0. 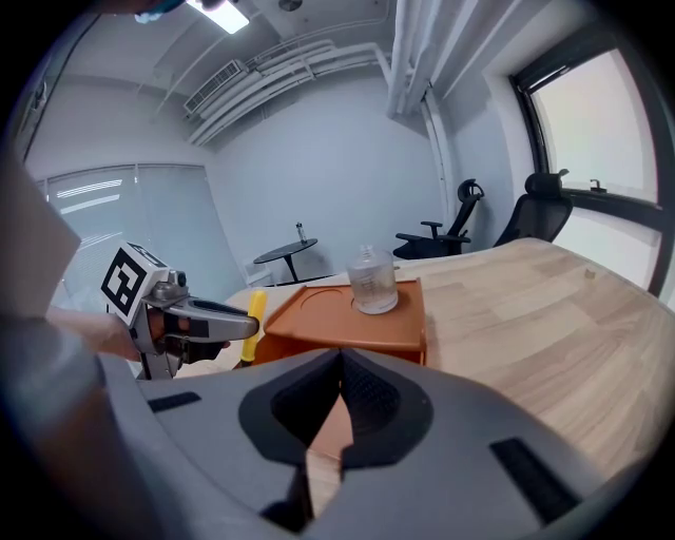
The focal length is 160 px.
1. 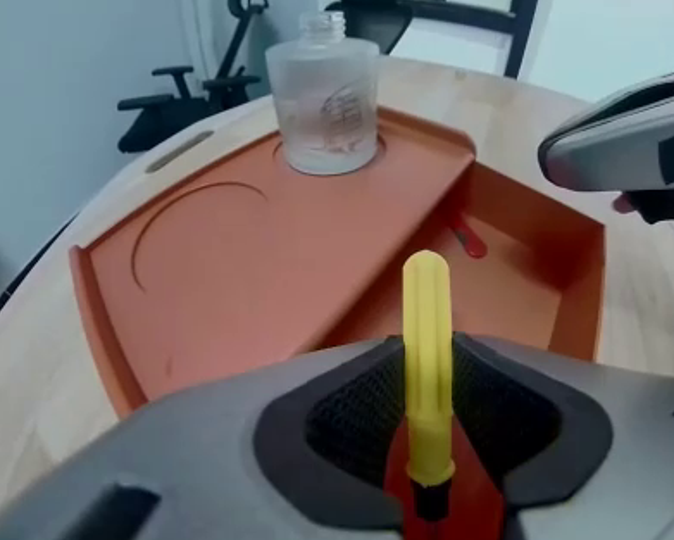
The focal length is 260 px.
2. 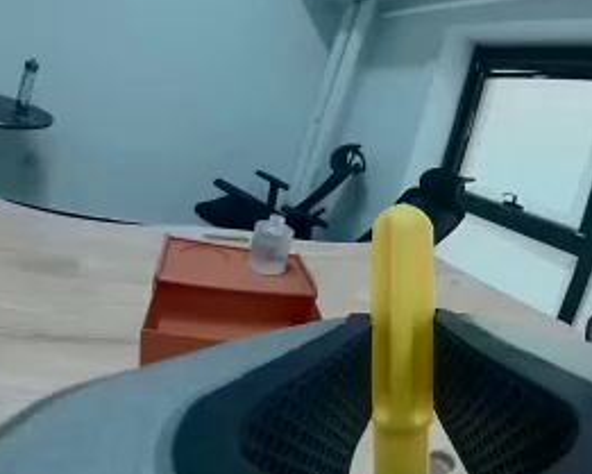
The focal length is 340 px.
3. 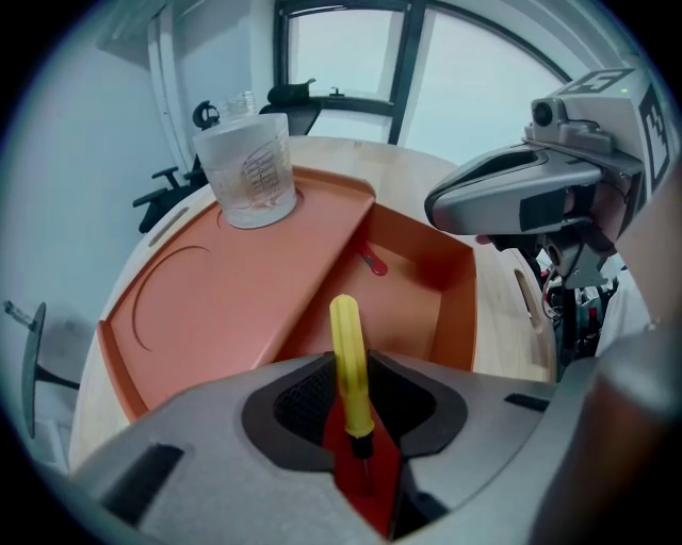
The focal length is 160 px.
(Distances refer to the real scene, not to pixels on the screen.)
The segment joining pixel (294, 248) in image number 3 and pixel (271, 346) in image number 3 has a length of 0.06 metres.
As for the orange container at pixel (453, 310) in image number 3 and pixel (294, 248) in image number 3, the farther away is the orange container at pixel (453, 310) in image number 3.
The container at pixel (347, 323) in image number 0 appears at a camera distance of 0.22 metres.
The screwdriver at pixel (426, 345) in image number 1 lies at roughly 0.11 metres from the camera.
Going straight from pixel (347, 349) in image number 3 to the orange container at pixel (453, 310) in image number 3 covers 0.10 metres.
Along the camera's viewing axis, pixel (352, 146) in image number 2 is 1.74 metres out.
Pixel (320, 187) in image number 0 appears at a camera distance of 1.89 metres.
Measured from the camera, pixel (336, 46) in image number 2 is 2.02 metres away.
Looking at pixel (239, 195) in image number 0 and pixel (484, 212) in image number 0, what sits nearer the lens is pixel (484, 212) in image number 0.
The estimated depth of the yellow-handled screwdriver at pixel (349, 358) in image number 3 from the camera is 0.10 metres.
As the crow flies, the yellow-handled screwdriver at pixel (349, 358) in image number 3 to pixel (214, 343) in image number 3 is 0.08 metres.
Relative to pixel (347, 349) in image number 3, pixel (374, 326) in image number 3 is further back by 0.04 metres.
